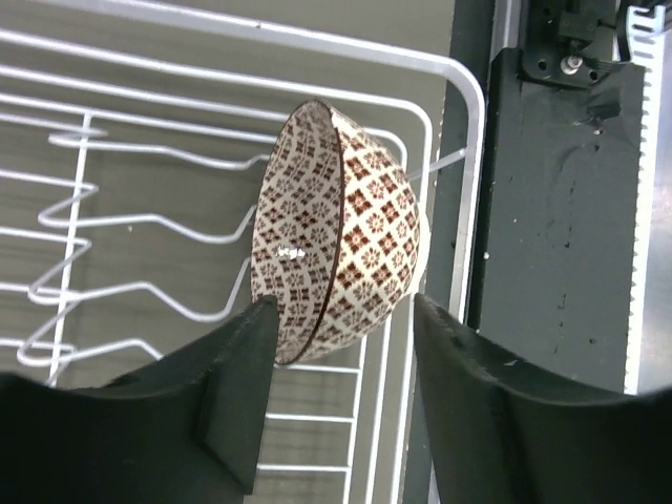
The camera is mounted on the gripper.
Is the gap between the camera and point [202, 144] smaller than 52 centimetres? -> Yes.
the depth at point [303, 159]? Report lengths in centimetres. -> 21.3 centimetres.
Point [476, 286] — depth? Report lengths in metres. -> 0.288 metres.
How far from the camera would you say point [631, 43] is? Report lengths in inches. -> 12.2 inches.
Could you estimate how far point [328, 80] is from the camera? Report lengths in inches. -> 10.8 inches.
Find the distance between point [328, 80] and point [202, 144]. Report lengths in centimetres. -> 9.3 centimetres.
